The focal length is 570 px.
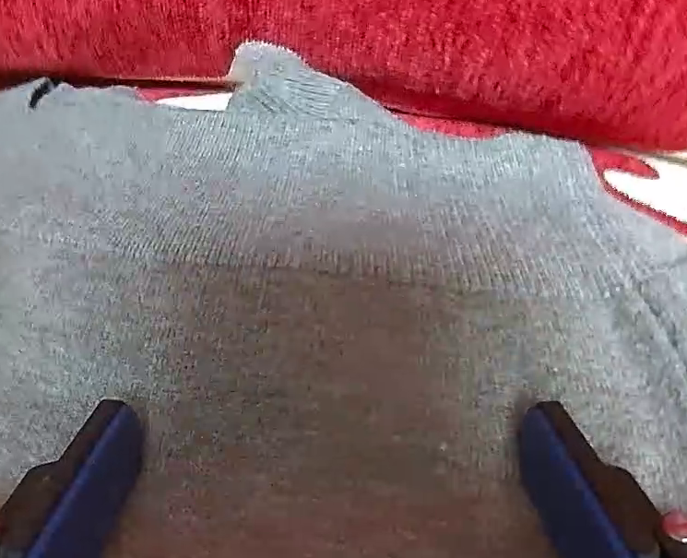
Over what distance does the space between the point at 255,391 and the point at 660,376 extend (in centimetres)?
9.7

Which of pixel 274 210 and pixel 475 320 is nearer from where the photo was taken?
pixel 475 320

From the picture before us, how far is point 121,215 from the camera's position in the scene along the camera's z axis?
0.530 feet

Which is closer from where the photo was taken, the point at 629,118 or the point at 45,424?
the point at 45,424

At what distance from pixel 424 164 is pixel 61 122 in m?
0.141

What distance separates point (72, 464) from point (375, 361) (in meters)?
0.071

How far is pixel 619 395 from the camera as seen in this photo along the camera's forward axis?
121mm

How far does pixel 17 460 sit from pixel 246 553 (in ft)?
0.184

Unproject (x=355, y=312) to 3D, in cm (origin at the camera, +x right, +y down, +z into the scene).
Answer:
(0.3, 0.8, 14.0)

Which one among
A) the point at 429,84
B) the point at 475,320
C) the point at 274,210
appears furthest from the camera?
the point at 429,84

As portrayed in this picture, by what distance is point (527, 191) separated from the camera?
0.168m

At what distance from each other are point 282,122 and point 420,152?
4.8 centimetres

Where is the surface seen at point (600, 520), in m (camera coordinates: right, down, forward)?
(0.041, 0.038, 0.078)

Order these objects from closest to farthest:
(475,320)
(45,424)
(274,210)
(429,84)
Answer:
(45,424) < (475,320) < (274,210) < (429,84)

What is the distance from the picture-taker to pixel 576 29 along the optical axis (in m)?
0.160

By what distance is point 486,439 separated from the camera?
0.118 m

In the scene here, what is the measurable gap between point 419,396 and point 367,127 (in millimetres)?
98

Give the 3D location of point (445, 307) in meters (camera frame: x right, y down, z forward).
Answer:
(0.026, 0.007, 0.141)

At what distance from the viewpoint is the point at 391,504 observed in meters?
0.109

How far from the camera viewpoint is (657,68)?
16.3cm

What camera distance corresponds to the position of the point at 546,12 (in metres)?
0.158

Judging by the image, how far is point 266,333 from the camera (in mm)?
135

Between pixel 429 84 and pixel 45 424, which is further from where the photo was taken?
pixel 429 84
